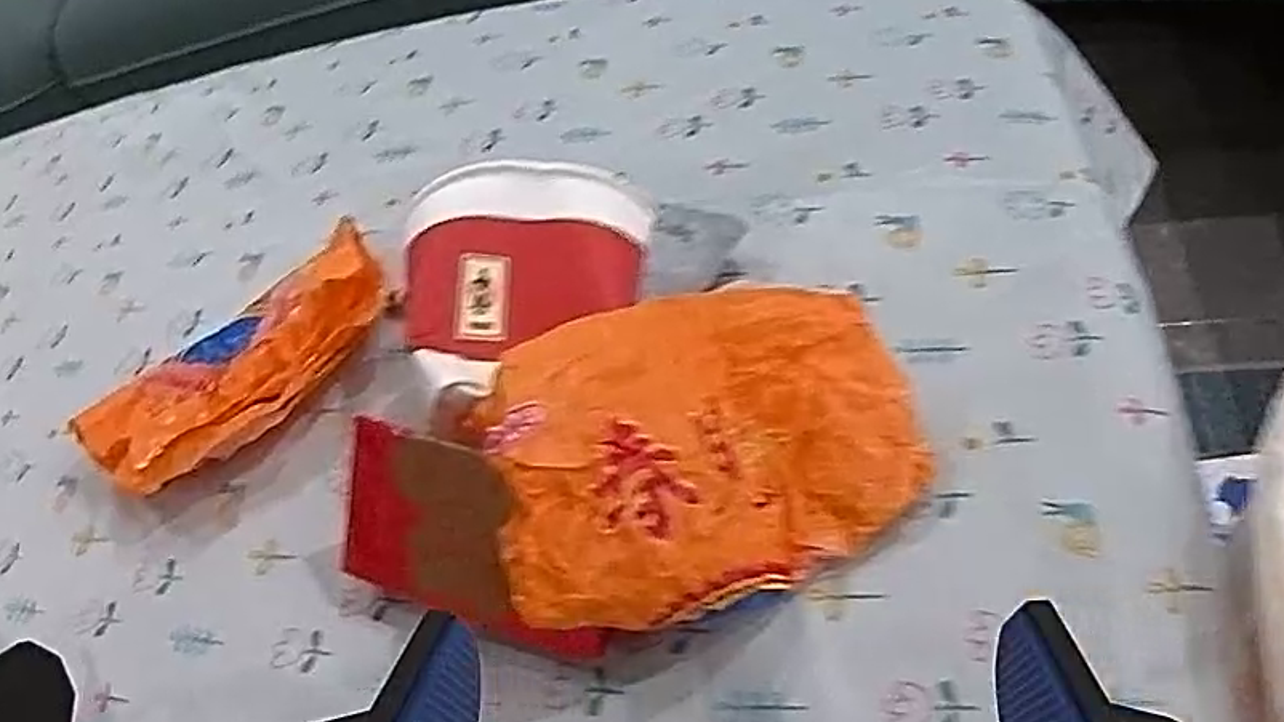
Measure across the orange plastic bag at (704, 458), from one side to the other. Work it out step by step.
Actual span ≈ 8.8 cm
Edge pixels: (666, 298), (737, 597)
Apparent span = √((737 - 666)² + (597 - 298)²) = 307 px
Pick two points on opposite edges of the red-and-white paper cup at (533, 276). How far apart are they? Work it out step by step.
Actual span ≈ 7.4 cm
Edge pixels: (408, 274), (641, 279)
Apparent span = √((641 - 408)² + (279 - 274)²) = 233 px
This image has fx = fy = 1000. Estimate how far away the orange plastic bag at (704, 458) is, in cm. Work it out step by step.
Depth = focal length · actual span / apparent span = 1000 · 8.8 / 307 = 28.7 cm
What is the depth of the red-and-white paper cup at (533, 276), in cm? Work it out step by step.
Depth = focal length · actual span / apparent span = 1000 · 7.4 / 233 = 31.8 cm
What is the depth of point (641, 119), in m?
0.436
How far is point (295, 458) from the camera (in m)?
0.340
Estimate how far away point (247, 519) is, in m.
0.326
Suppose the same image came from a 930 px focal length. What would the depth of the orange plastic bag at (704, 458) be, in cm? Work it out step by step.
Depth = focal length · actual span / apparent span = 930 · 8.8 / 307 = 26.7 cm
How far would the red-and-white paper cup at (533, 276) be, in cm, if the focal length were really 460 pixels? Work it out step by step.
Depth = focal length · actual span / apparent span = 460 · 7.4 / 233 = 14.6 cm
